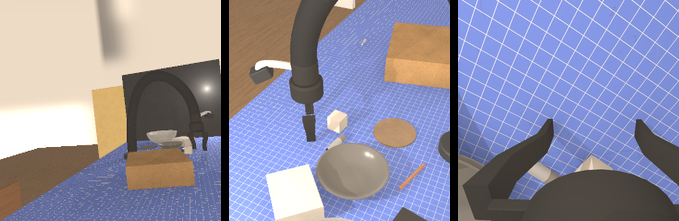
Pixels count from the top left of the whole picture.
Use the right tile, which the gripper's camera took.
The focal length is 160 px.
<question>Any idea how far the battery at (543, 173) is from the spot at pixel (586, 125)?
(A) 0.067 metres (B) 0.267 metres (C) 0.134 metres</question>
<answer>A</answer>
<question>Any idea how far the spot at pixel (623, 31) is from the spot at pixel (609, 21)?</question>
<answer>0.013 metres</answer>
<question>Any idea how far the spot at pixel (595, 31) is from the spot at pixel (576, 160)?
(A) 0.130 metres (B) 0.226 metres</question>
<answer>A</answer>
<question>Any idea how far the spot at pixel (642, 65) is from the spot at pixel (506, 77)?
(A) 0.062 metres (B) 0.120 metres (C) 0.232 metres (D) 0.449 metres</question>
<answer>B</answer>
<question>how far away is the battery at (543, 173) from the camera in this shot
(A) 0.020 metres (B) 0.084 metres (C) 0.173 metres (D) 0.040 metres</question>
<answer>C</answer>
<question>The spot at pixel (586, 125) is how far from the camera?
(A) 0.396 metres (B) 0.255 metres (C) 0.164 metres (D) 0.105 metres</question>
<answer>C</answer>
